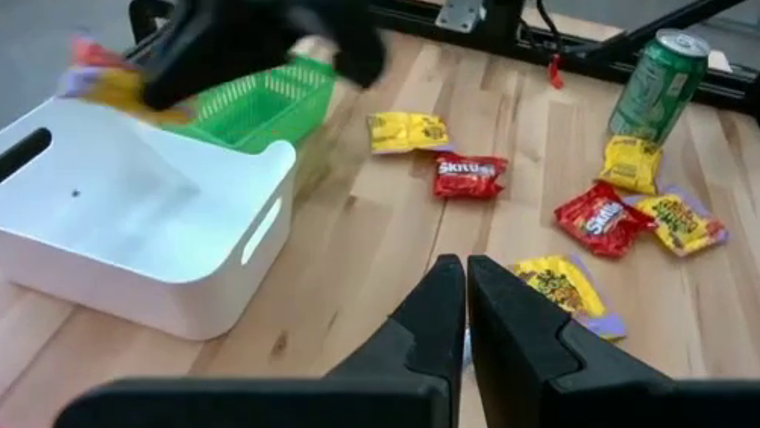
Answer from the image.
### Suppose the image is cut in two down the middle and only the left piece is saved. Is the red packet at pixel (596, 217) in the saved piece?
no

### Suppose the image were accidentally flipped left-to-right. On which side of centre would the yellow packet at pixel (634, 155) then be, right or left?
left

